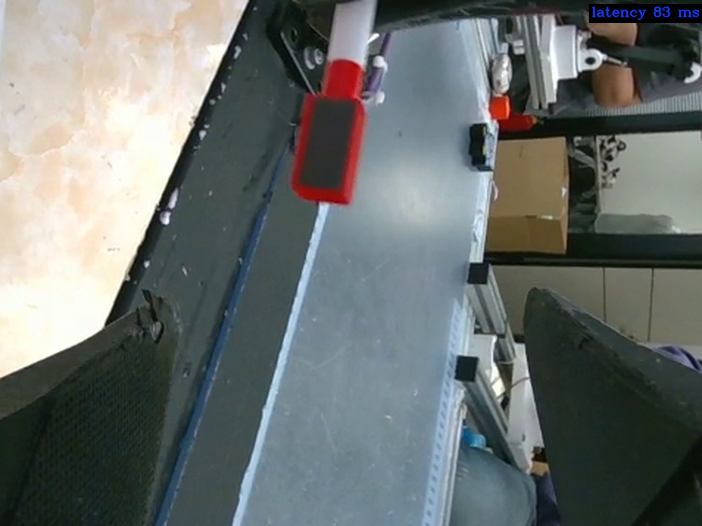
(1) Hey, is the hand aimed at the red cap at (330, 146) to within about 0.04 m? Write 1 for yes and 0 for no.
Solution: 1
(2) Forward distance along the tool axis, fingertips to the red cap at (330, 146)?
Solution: 0.026 m
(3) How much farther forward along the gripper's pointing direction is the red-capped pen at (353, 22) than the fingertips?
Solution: 0.055 m
